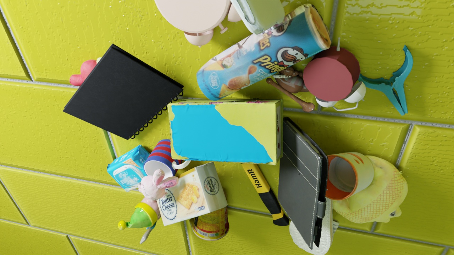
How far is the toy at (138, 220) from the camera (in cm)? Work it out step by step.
Opposite edges: (145, 197), (122, 230)
Real size ≈ 10.8 cm
Apparent size = √((145 − 122)² + (230 − 197)²) = 40 px
Focal length ≈ 330 px
Depth = focal length × real size ÷ apparent size = 330 × 10.8 ÷ 40 = 89.1 cm
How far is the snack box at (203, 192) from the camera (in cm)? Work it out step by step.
Opposite edges: (157, 204), (220, 183)
Real size ≈ 16.0 cm
Apparent size = √((220 − 157)² + (204 − 183)²) = 66 px
Depth = focal length × real size ÷ apparent size = 330 × 16.0 ÷ 66 = 80.0 cm
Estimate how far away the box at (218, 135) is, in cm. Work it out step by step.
Opposite edges: (169, 130), (282, 133)
Real size ≈ 22.4 cm
Apparent size = √((282 − 169)² + (133 − 130)²) = 113 px
Depth = focal length × real size ÷ apparent size = 330 × 22.4 ÷ 113 = 65.4 cm
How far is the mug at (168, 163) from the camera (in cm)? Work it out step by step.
Opposite edges: (143, 168), (170, 142)
Real size ≈ 8.8 cm
Apparent size = √((170 − 143)² + (168 − 142)²) = 37 px
Depth = focal length × real size ÷ apparent size = 330 × 8.8 ÷ 37 = 78.5 cm
